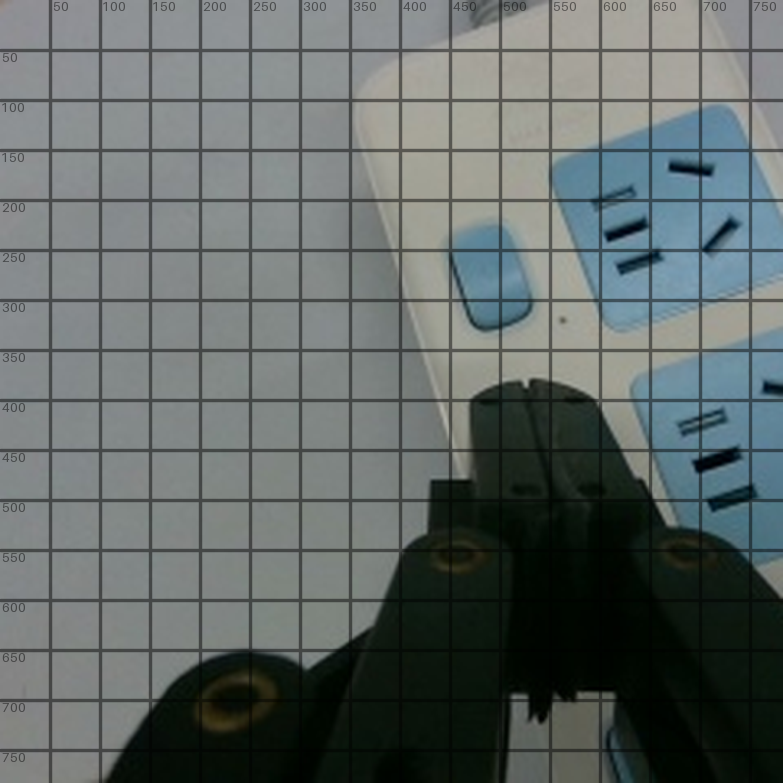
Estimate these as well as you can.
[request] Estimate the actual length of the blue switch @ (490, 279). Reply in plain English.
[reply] From one end to the other, the blue switch @ (490, 279) is roughly 1.9 centimeters.
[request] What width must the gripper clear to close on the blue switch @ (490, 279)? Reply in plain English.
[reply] A grasp on the blue switch @ (490, 279) requires a jaw opening of about 1.1 centimeters.
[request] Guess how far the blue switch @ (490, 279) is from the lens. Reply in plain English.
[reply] The range from the camera to the blue switch @ (490, 279) is 12.4 centimeters.
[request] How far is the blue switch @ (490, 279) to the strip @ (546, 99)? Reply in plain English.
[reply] Between the blue switch @ (490, 279) and the strip @ (546, 99), the distance is 3.7 centimeters.
